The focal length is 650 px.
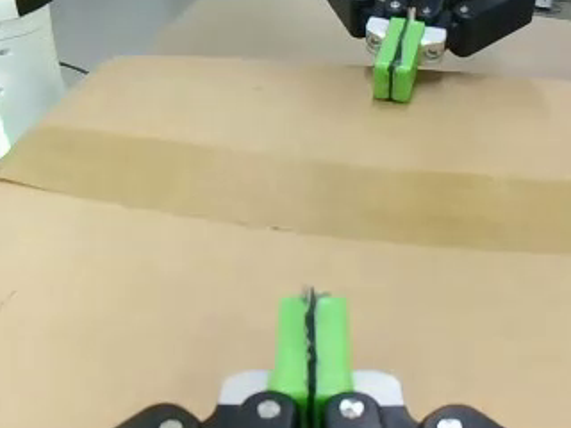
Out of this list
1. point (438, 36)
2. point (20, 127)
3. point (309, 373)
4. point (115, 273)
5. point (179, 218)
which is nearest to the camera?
point (309, 373)

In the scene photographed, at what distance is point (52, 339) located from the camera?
0.168m

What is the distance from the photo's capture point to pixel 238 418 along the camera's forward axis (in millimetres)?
107

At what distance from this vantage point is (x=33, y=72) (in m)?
0.665

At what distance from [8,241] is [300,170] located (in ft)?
0.364

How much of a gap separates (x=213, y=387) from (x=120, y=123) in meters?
0.152

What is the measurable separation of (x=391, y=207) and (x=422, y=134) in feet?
0.194

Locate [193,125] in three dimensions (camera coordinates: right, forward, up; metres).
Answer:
(-0.040, 0.272, 0.038)

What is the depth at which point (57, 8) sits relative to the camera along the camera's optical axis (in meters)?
3.458

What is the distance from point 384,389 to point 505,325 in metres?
0.073

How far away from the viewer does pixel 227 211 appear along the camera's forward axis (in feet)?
0.724

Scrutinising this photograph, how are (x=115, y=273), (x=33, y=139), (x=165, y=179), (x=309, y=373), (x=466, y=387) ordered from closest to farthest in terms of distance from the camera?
(x=309, y=373) < (x=466, y=387) < (x=115, y=273) < (x=165, y=179) < (x=33, y=139)

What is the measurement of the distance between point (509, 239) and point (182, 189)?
0.117 metres

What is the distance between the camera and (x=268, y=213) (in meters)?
0.220

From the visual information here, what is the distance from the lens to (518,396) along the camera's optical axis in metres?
0.153

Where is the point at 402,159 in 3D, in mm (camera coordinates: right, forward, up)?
(47, 250, 21)

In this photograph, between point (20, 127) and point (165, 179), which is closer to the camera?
point (165, 179)

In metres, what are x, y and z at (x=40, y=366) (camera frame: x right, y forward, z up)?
(-0.065, 0.160, -0.042)

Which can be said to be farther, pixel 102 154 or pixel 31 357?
pixel 102 154

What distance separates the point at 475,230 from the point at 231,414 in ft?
0.428

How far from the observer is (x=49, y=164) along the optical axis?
0.794 ft

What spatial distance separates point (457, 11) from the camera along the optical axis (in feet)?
0.963

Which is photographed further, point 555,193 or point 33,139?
point 33,139
